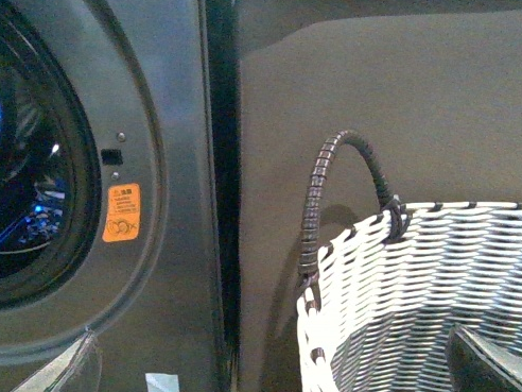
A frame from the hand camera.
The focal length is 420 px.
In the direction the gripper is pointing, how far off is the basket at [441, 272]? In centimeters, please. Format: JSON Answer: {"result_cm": 26.6}
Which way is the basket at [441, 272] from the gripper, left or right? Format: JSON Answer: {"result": "right"}
